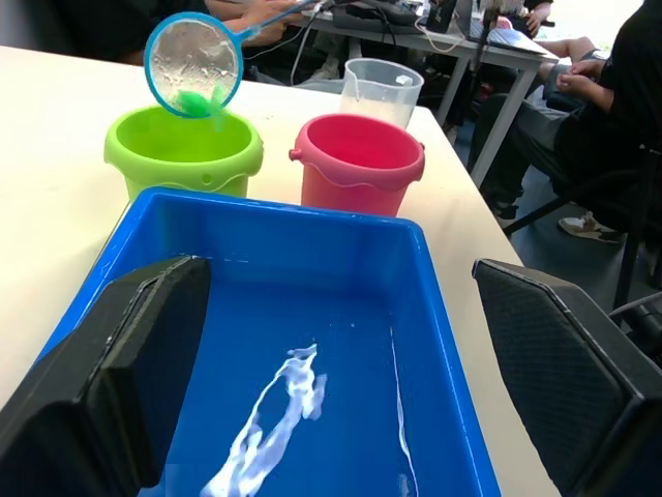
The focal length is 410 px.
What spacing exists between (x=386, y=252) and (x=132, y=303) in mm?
217

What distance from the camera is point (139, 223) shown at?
0.23 m

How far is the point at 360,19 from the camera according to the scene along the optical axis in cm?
102.4

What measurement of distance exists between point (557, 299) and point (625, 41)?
1.18 m

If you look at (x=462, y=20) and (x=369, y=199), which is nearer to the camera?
(x=369, y=199)

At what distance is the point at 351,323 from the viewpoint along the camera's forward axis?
0.27m

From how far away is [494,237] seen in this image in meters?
0.41

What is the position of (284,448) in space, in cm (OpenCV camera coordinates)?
(-2.2, 9.4, 19.6)

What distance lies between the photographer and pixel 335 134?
1.217ft

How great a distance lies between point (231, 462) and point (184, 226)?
0.14 meters

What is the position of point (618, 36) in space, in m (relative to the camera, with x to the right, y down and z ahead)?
(0.675, -0.515, 0.938)

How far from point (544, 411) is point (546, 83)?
146.3 centimetres

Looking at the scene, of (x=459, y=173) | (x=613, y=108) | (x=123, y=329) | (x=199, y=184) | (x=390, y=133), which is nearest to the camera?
(x=123, y=329)

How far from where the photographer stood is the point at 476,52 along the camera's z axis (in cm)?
107.5

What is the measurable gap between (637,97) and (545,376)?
1.16 m

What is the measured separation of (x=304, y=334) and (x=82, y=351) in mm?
206

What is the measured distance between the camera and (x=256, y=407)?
210 millimetres

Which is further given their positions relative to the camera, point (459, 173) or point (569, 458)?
point (459, 173)

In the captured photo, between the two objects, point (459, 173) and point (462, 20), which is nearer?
point (459, 173)

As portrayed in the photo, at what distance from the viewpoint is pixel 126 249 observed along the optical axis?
212 millimetres

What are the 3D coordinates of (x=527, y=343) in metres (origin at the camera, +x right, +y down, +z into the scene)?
(0.036, 0.016, 0.075)

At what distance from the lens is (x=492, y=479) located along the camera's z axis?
14.6 cm

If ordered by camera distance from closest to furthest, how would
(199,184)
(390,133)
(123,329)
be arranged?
(123,329), (199,184), (390,133)
